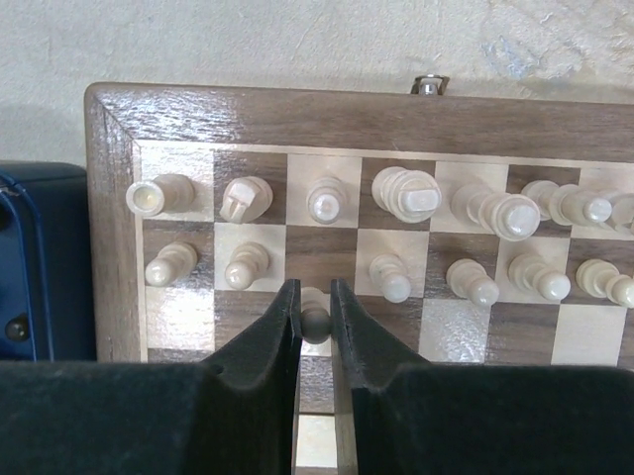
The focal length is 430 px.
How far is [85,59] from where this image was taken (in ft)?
0.640

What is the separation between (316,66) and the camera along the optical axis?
19.5 centimetres

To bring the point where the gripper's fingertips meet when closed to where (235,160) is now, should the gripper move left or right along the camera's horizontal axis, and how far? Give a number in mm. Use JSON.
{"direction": "left", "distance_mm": 33}

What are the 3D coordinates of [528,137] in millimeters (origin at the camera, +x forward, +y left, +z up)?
(175, -87, 41)

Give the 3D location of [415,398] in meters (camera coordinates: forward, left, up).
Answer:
(0.036, -0.008, -0.014)

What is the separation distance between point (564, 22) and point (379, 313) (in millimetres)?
153

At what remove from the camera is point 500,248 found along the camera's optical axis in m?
0.184

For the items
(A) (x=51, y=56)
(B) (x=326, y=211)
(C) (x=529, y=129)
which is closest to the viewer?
(B) (x=326, y=211)

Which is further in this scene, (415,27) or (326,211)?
(415,27)

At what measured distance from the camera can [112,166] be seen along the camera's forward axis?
17.9 cm

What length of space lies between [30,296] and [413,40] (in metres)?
0.187

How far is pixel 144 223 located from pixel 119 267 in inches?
0.91

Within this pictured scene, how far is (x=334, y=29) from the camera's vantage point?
0.628ft

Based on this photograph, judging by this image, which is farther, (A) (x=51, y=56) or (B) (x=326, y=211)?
(A) (x=51, y=56)

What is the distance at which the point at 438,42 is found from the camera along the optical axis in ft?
0.630

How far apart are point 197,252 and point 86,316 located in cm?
5.7

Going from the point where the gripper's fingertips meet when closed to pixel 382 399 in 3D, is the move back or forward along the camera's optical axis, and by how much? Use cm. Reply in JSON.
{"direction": "back", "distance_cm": 10.6}

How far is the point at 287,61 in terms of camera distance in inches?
7.65

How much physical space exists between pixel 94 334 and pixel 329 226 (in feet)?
0.384

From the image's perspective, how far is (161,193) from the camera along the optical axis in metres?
0.150

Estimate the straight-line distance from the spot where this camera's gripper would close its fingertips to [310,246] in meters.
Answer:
0.038

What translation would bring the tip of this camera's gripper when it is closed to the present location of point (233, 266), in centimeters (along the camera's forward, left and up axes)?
(1.1, 3.1, 0.7)

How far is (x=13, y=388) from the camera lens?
1.29 inches

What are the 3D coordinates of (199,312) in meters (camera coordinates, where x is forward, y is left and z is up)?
(0.190, 0.052, -0.033)

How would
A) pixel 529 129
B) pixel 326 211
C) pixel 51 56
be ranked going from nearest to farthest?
1. pixel 326 211
2. pixel 529 129
3. pixel 51 56

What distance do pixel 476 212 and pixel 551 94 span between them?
0.264ft

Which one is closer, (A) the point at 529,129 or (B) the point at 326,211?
(B) the point at 326,211
